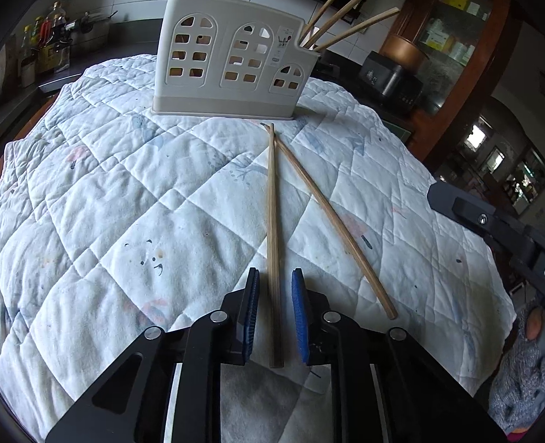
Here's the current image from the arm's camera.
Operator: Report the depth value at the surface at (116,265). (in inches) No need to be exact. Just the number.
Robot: 4
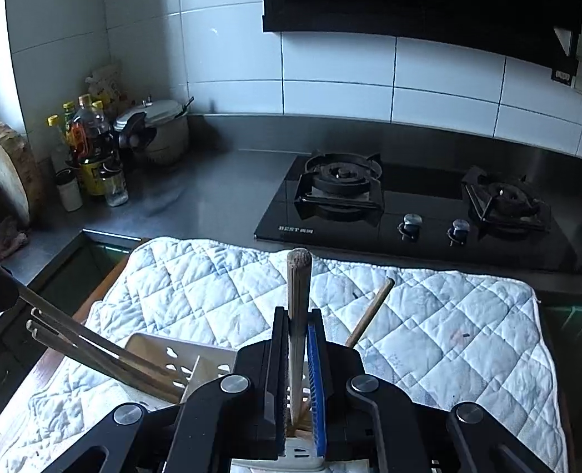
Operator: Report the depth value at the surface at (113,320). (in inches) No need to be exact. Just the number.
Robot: 19
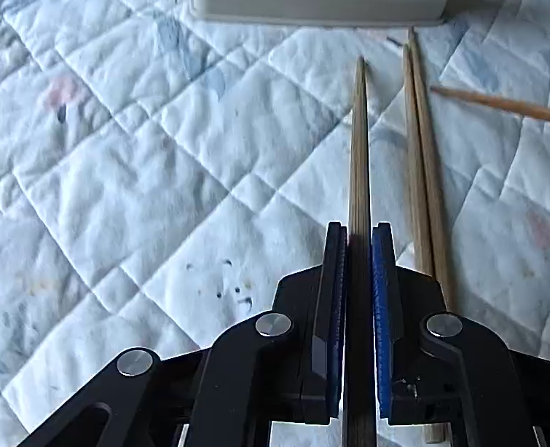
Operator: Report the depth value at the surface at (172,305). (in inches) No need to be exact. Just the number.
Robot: 7
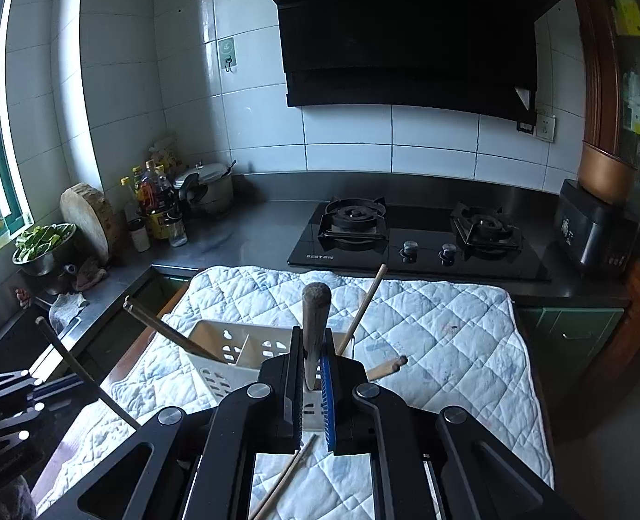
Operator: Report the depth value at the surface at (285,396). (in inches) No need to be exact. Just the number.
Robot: 3
